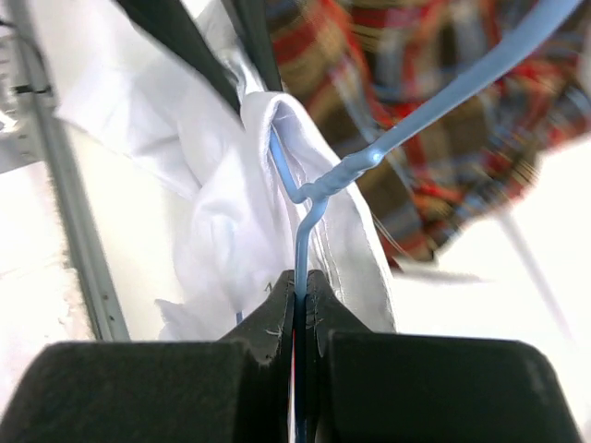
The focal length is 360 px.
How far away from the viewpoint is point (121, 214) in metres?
0.442

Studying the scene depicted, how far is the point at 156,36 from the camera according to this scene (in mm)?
145

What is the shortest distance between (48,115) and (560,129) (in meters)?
0.677

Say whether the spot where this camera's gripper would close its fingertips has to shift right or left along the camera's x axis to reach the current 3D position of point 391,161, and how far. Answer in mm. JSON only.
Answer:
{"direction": "right", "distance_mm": 92}

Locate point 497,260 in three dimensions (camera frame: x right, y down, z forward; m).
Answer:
(0.251, 0.047, 0.458)

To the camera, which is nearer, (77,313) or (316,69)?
(316,69)

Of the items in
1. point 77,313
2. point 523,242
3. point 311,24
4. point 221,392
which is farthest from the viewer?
point 523,242

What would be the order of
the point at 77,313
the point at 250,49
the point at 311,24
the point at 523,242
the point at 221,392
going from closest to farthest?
the point at 221,392
the point at 250,49
the point at 311,24
the point at 77,313
the point at 523,242

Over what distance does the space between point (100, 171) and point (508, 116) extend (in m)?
0.478

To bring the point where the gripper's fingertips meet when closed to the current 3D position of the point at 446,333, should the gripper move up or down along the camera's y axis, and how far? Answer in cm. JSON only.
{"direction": "down", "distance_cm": 10.8}

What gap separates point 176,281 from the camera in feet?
1.395

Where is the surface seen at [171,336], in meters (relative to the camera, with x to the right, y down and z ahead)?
(-0.129, 0.113, 0.363)

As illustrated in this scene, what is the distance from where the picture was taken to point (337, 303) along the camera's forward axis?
0.339 ft

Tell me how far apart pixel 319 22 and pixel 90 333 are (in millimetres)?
394

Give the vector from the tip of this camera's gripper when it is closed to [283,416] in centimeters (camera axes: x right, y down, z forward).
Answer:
(-0.1, 0.8, -9.1)

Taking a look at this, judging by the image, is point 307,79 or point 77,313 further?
point 77,313

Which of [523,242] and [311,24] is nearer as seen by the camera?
[311,24]

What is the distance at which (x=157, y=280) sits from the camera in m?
0.424

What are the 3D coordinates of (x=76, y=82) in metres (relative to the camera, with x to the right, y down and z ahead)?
(-0.302, -0.191, 0.484)

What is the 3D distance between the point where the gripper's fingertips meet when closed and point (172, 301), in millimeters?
315

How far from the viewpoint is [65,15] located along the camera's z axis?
1.679 feet

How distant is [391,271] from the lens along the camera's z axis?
0.446 m

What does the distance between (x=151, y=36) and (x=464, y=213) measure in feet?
1.166

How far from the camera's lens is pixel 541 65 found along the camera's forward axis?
0.393 meters

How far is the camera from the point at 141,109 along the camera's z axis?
0.477 metres

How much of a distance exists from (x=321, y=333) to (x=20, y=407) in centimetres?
5.9

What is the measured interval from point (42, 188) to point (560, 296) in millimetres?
659
